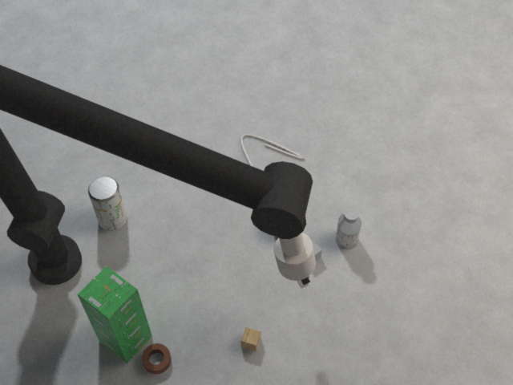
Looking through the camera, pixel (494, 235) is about 1.60 meters away.
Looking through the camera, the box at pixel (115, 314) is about 1.28 meters away.
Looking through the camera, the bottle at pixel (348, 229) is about 1.52 meters away.
